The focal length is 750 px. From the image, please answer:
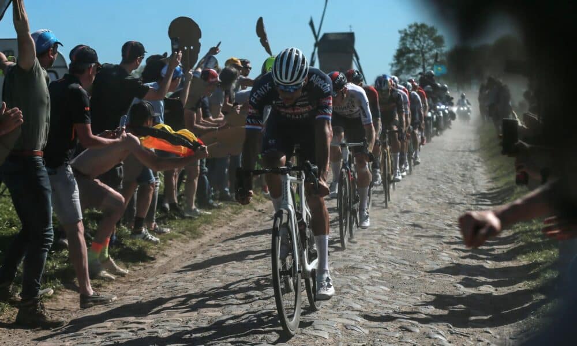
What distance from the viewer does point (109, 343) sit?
5449 mm

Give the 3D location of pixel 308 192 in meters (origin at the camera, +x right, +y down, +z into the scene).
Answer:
(0.17, 0.17, 6.50)

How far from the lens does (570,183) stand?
1.56m

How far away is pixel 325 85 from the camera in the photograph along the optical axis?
658cm

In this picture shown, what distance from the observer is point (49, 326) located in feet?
20.0

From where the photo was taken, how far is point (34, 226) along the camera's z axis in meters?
6.02

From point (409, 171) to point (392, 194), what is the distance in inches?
184

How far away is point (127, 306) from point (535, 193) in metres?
5.44

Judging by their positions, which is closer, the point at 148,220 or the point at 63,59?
the point at 148,220

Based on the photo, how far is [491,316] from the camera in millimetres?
6523

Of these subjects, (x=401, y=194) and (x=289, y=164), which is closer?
(x=289, y=164)

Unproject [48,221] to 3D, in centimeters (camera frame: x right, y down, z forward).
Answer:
(-194, 39, 609)

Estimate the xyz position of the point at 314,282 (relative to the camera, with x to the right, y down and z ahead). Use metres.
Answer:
(0.22, 0.91, 6.29)

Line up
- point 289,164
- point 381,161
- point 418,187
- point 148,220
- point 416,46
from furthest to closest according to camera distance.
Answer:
point 418,187 > point 381,161 > point 148,220 > point 289,164 > point 416,46

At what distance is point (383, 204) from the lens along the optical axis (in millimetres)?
14711

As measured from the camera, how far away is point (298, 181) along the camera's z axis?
6.11 m

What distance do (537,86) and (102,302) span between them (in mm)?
6084

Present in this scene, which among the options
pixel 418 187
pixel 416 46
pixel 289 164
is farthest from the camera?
pixel 418 187

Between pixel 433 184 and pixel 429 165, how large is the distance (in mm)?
5825

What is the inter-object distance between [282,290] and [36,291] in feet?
6.98

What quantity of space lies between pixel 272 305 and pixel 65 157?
2.26 meters

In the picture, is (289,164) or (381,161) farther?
(381,161)

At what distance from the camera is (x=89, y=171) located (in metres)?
7.63
